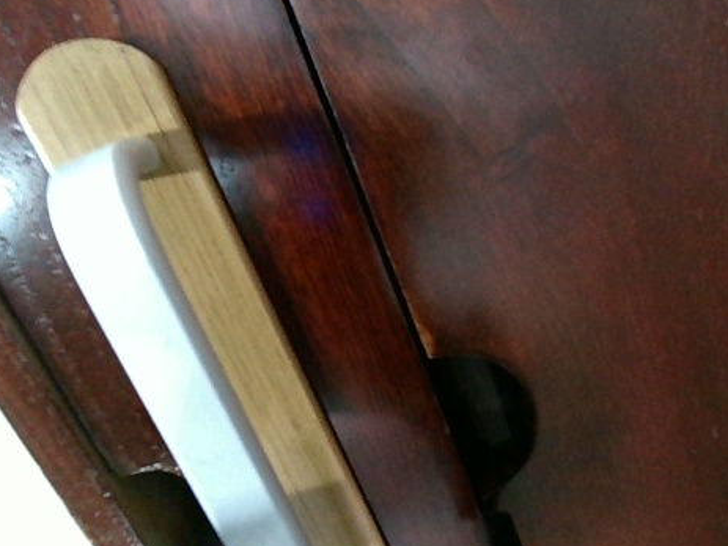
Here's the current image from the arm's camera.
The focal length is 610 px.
Aiming the end effector at the strip requires, in the camera image, a move up.
The camera's distance to the strip comes out to 13.5 cm.
In gripper coordinates, the offset from the fingertips to the white bar is 3.0 cm left, 5.5 cm up and 4.9 cm back.
